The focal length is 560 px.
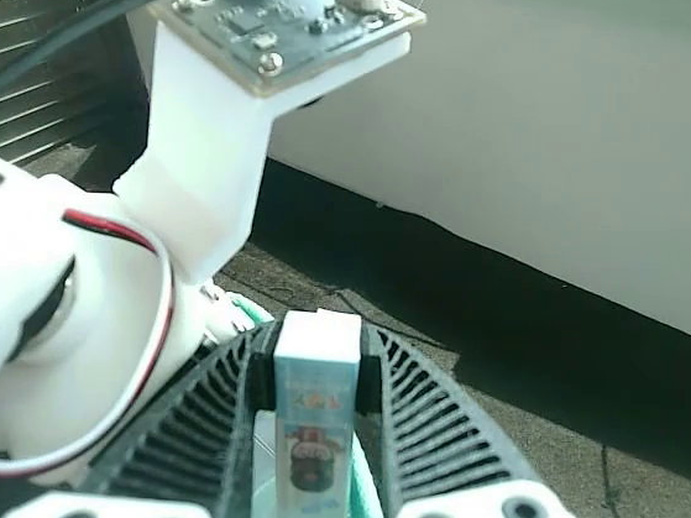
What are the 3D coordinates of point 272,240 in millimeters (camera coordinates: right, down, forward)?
(-63, -16, 481)

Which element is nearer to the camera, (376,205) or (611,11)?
(611,11)

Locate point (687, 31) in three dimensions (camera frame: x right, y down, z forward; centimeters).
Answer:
(17.2, -11.5, 27.6)

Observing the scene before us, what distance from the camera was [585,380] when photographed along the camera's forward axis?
37.7 cm

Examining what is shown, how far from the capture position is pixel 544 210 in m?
0.397

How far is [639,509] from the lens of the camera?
0.320 m

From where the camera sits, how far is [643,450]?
1.122 ft

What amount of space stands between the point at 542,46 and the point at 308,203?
249 millimetres

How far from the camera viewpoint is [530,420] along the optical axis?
1.185 ft

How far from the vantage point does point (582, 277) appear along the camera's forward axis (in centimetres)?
41.6

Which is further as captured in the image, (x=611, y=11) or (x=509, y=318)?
(x=509, y=318)

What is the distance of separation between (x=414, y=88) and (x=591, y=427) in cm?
25.8

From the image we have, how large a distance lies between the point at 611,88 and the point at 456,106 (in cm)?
10.3

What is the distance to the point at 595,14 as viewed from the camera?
297mm

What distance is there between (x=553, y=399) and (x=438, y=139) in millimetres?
202

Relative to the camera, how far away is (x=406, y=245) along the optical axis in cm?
46.9
